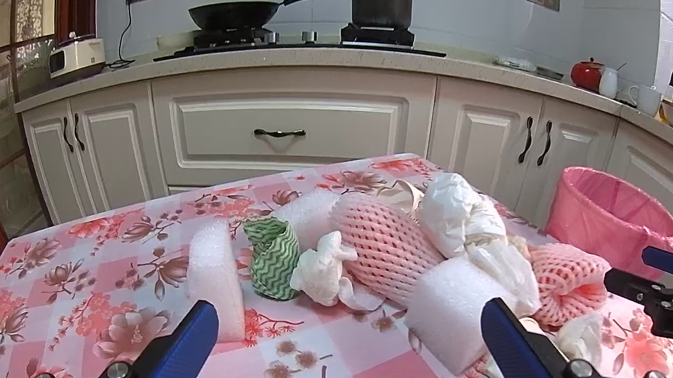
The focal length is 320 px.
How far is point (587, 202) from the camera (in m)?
0.336
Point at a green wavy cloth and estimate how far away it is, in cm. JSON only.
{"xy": [275, 259], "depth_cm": 26.0}
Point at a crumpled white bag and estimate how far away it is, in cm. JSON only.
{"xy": [460, 216], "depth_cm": 24.8}
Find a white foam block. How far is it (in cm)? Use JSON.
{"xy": [215, 272], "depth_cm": 20.4}
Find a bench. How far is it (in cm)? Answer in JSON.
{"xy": [94, 288], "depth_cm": 25.9}
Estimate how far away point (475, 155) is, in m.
0.766
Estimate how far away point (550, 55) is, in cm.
108.3
